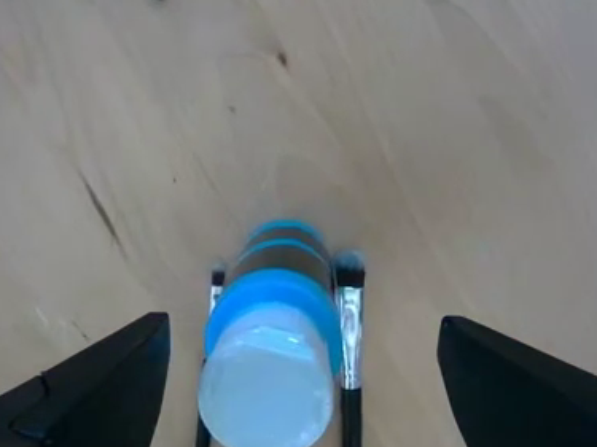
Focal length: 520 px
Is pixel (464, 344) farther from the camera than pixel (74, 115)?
Nope
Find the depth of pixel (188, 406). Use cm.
21
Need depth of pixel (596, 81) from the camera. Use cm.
18
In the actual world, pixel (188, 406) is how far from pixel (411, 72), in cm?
16
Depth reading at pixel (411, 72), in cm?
18
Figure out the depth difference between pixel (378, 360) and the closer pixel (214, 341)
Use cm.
8
